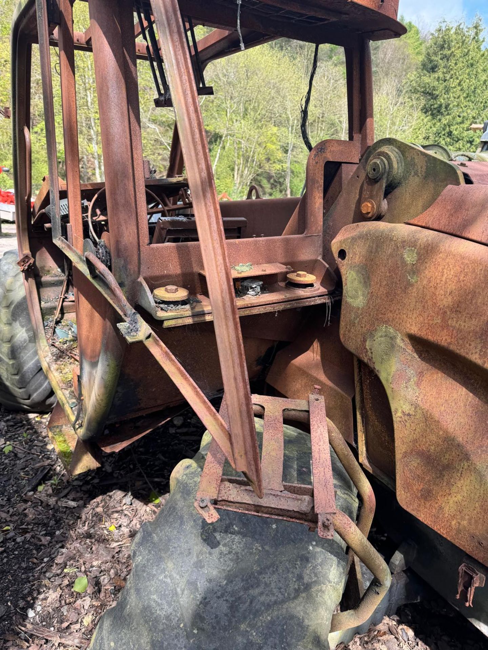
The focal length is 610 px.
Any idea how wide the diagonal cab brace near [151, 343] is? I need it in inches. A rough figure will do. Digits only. 2
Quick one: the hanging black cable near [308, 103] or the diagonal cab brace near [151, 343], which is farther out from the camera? hanging black cable
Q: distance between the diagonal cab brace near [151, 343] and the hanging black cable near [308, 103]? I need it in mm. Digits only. 1790
